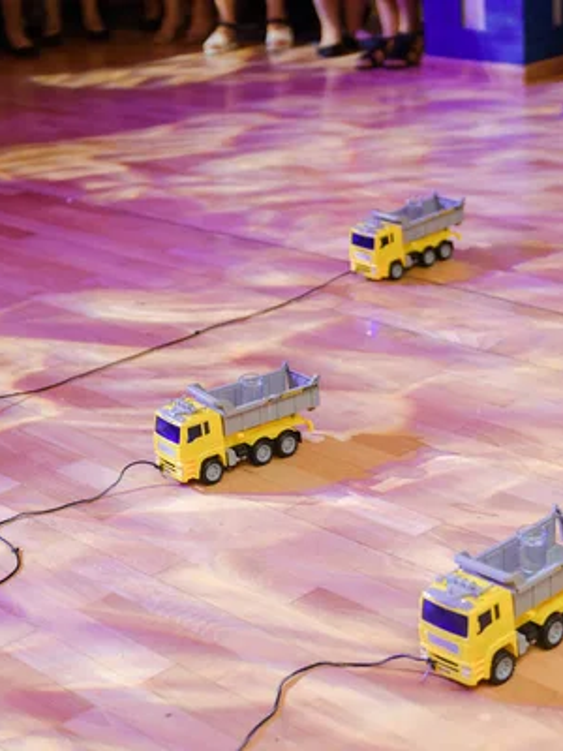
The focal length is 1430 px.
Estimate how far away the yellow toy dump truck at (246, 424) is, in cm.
237.7
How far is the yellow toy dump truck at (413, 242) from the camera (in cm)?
321.5
